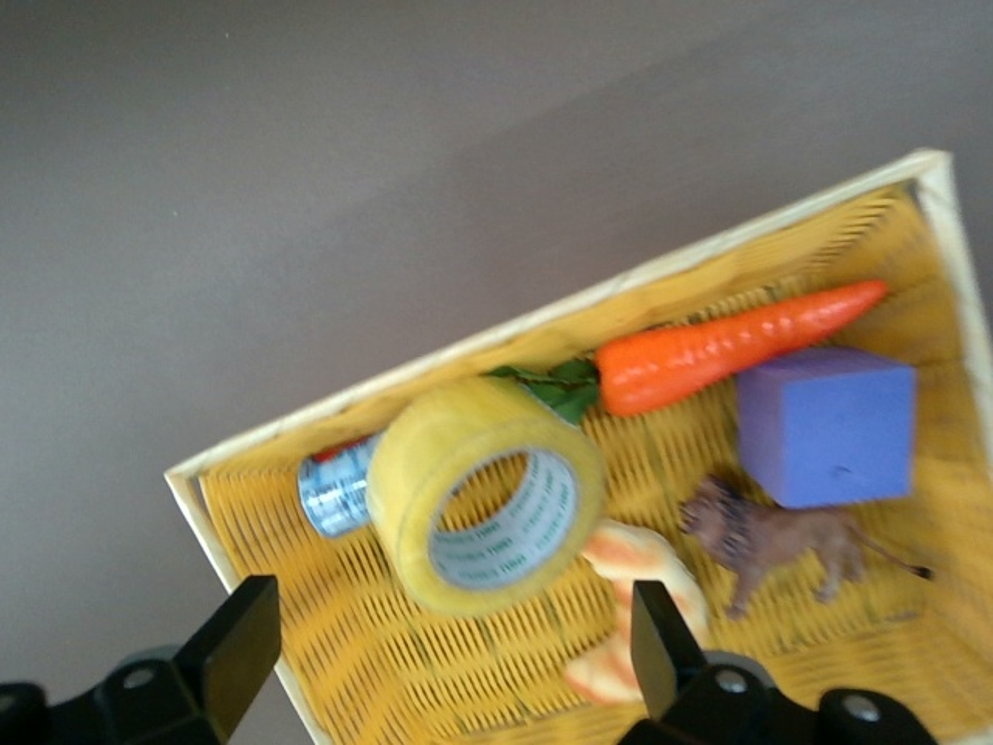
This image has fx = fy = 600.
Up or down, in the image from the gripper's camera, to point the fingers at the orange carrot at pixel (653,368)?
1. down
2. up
2

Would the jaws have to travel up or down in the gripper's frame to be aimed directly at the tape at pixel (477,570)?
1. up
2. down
2

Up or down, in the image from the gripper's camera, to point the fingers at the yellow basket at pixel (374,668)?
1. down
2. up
1

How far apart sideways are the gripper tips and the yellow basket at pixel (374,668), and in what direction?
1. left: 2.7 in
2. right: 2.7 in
1

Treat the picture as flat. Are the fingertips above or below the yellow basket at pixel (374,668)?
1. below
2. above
2

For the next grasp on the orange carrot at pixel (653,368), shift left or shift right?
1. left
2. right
2

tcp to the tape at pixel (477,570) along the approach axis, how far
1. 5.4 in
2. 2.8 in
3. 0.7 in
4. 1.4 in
1

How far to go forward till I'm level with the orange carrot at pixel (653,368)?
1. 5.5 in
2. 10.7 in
1

